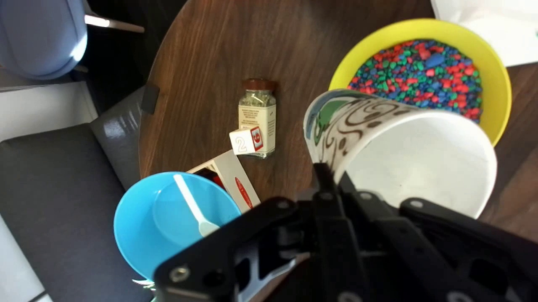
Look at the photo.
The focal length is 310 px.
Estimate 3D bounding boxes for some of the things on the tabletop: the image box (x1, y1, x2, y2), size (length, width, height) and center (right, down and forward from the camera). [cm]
- glass spice jar: [238, 78, 277, 158], [10.3, 4.5, 4.5], [-1.2, -4.8, 43.1] cm

